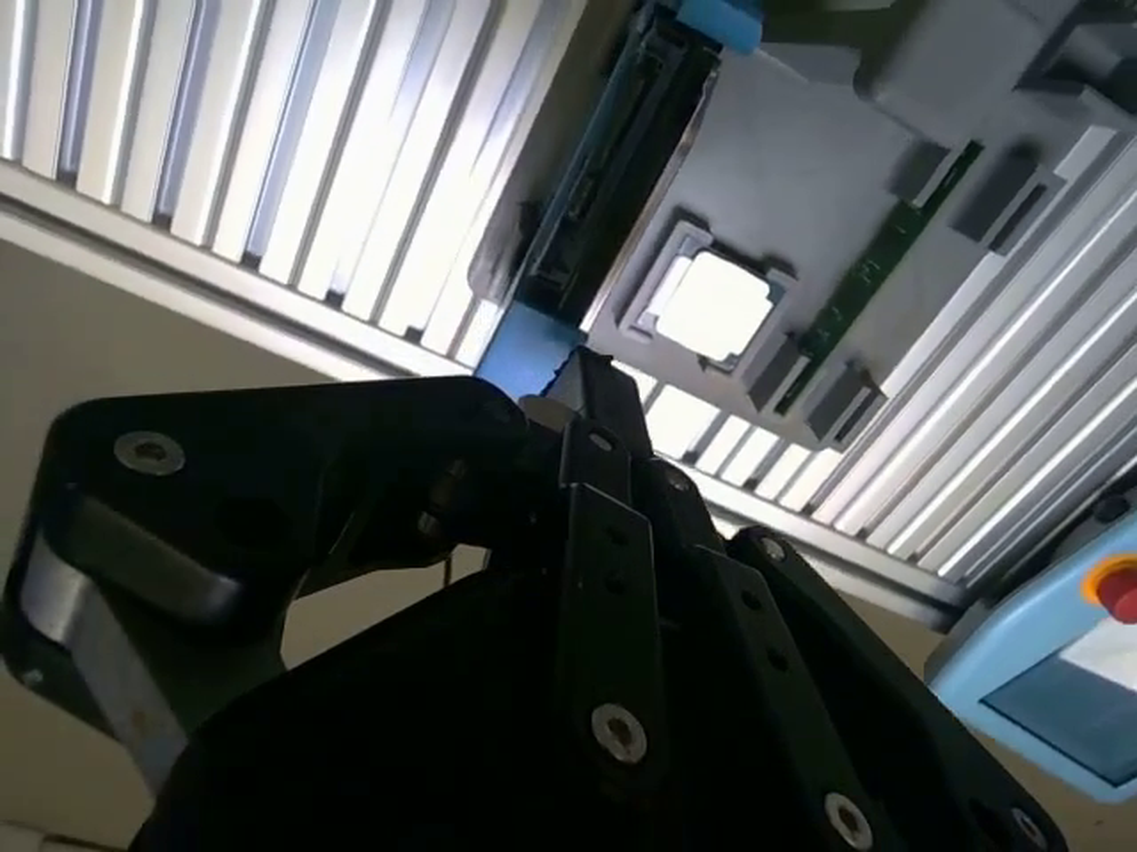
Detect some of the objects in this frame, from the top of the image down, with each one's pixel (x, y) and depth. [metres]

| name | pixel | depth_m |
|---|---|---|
| green memory module | [905, 222] | 0.293 |
| white square chip | [707, 304] | 0.310 |

